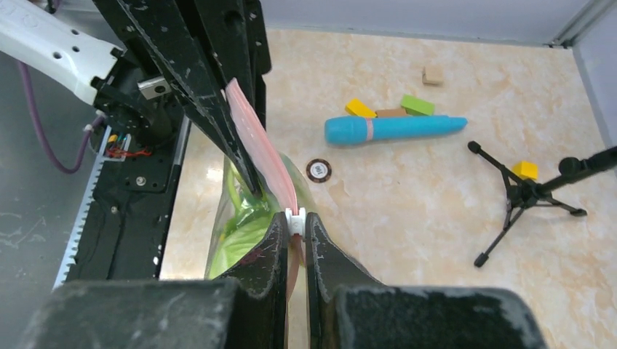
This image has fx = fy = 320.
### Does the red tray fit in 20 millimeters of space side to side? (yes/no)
I'd need a view that shows the red tray, and this one doesn't.

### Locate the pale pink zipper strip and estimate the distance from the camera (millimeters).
[251, 123], 143 millimeters

